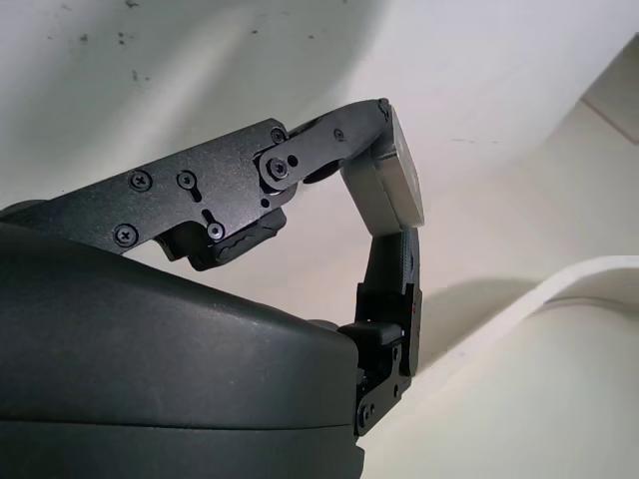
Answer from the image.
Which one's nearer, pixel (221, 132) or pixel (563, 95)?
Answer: Pixel (221, 132)
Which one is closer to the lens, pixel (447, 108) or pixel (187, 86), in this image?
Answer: Pixel (187, 86)
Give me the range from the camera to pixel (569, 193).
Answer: 1084 millimetres
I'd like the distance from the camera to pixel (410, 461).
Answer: 769 millimetres
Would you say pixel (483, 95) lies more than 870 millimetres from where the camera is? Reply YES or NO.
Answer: NO
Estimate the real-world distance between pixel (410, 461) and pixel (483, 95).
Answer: 679 millimetres
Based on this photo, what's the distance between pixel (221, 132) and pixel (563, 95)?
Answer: 653 millimetres
